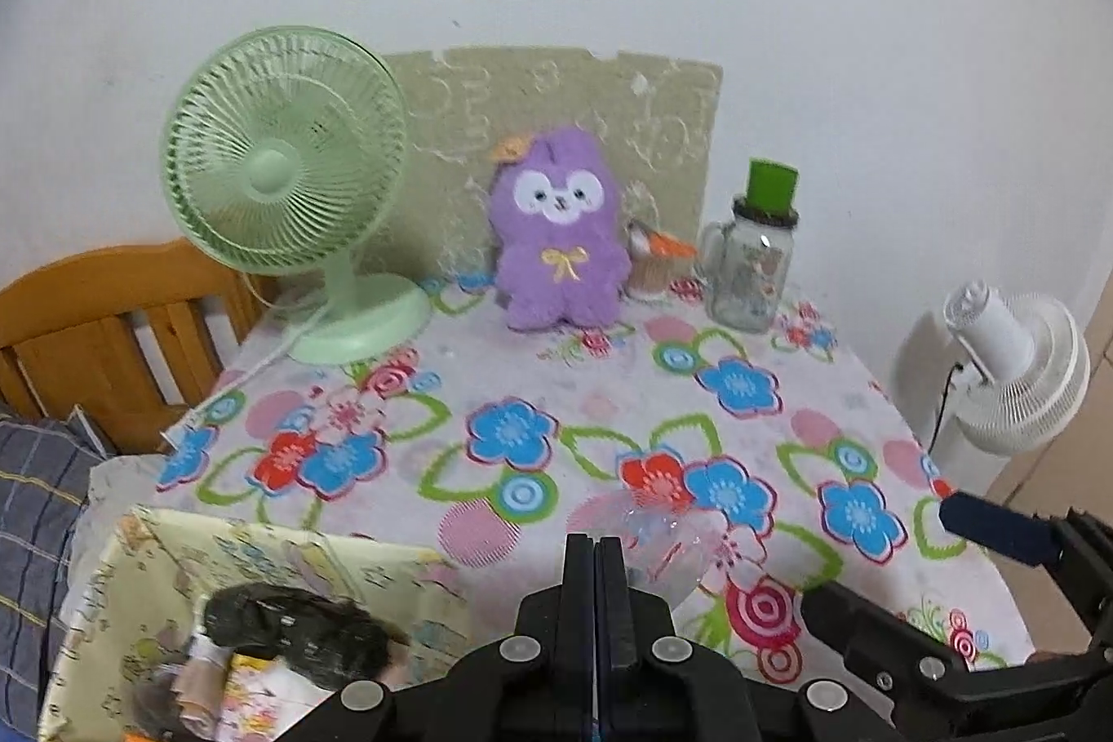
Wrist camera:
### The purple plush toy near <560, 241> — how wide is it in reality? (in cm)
About 13.4 cm.

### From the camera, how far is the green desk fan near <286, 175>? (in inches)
11.4 in or so.

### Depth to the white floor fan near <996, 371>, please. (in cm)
Looks like 58.2 cm.

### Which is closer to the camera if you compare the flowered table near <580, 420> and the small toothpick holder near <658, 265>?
The flowered table is closer.

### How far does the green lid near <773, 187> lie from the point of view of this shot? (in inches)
Estimated at 17.4 in.

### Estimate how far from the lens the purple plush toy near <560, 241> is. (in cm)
The camera is 47.4 cm from the purple plush toy near <560, 241>.

